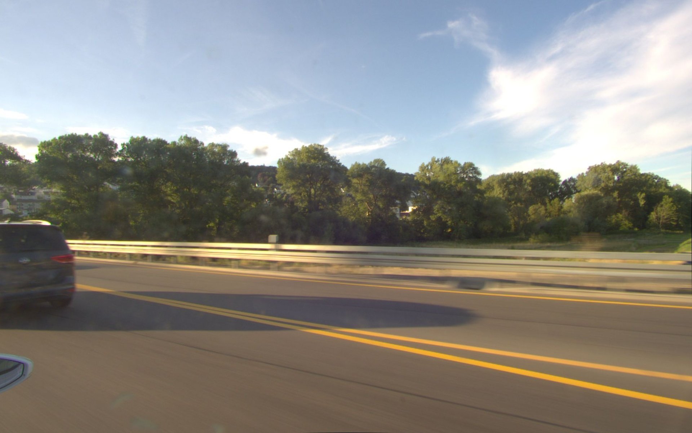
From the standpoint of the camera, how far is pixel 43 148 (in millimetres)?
79941

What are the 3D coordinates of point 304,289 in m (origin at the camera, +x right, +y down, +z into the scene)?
(-1.06, 1.60, 8.86)

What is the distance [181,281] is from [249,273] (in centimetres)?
227

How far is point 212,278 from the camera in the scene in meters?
10.8

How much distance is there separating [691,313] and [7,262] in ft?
37.9

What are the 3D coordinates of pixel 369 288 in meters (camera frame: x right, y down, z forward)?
(0.59, 1.59, 8.90)

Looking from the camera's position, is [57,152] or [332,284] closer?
[332,284]

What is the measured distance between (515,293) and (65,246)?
9107 millimetres

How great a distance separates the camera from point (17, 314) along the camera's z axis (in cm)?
607

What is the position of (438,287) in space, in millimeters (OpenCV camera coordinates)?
(2363, 1574, 9059)

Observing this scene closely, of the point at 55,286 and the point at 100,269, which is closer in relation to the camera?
the point at 55,286

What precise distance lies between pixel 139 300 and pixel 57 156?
93.9 metres

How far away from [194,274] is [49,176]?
88.3 m

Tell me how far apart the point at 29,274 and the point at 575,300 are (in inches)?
399

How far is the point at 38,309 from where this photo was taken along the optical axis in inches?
259

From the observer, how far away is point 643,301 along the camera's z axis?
7.51 metres

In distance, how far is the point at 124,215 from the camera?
77211 mm

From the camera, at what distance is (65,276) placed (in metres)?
5.93

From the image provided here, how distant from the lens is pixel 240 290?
8696 mm

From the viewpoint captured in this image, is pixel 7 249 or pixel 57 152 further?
pixel 57 152

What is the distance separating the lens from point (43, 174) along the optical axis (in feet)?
259

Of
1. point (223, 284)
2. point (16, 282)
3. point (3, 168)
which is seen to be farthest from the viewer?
point (3, 168)

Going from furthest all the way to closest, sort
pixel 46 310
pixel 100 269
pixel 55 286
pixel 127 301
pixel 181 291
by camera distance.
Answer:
pixel 100 269 > pixel 181 291 > pixel 127 301 > pixel 46 310 > pixel 55 286
